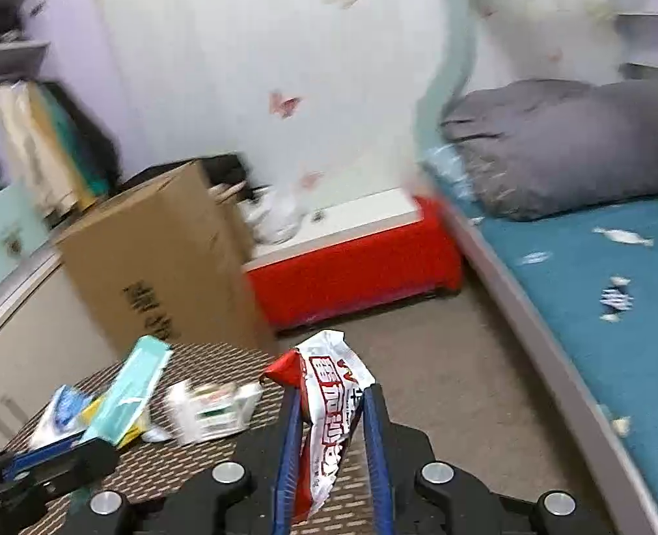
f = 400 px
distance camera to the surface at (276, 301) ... 1539mm
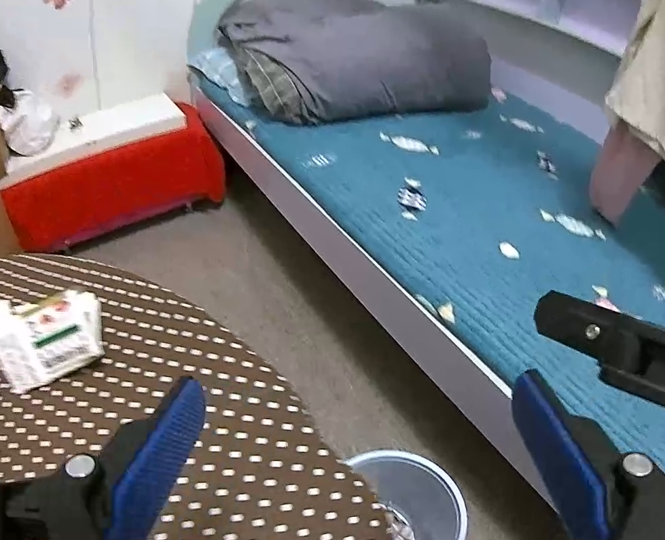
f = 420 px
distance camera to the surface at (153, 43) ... 1299mm
